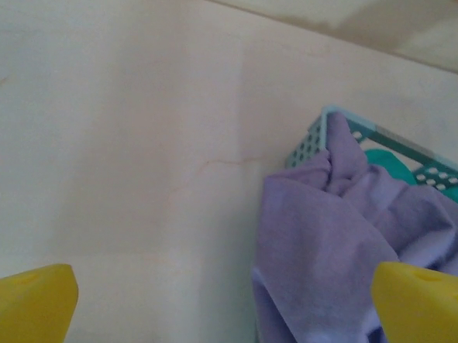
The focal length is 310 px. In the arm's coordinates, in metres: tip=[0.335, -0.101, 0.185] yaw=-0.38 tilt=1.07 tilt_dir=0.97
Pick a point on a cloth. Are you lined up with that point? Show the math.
Cloth: at (336, 217)
Spot straight below the gripper: (141, 328)
Error right in the image ≈ 0.103 m
Error up in the image ≈ 0.058 m
Image right, in the arm's axes = (cos(yaw), sin(yaw)) = (cos(-0.38), sin(-0.38)) = (0.929, -0.371)
Image up, in the arm's axes = (-sin(yaw), cos(yaw)) = (0.371, 0.929)
Move = error right · image right + error up · image up = 0.103 · (0.929, -0.371) + 0.058 · (0.371, 0.929) = (0.117, 0.016) m
Goal = tip + move = (0.335, -0.101) + (0.117, 0.016) = (0.452, -0.085) m
Distance to move = √(0.117² + 0.016²) = 0.118 m
Lined up (within 0.02 m)? 0.118 ≥ 0.02, so no
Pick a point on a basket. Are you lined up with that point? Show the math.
Basket: at (438, 173)
Spot straight below the gripper: (141, 328)
Error right in the image ≈ 0.303 m
Error up in the image ≈ 0.158 m
Image right, in the arm's axes = (cos(yaw), sin(yaw)) = (cos(-0.38), sin(-0.38)) = (0.929, -0.371)
Image up, in the arm's axes = (-sin(yaw), cos(yaw)) = (0.371, 0.929)
Move = error right · image right + error up · image up = 0.303 · (0.929, -0.371) + 0.158 · (0.371, 0.929) = (0.340, 0.034) m
Goal = tip + move = (0.335, -0.101) + (0.340, 0.034) = (0.675, -0.067) m
Distance to move = √(0.340² + 0.034²) = 0.342 m
Lined up (within 0.02 m)? 0.342 ≥ 0.02, so no
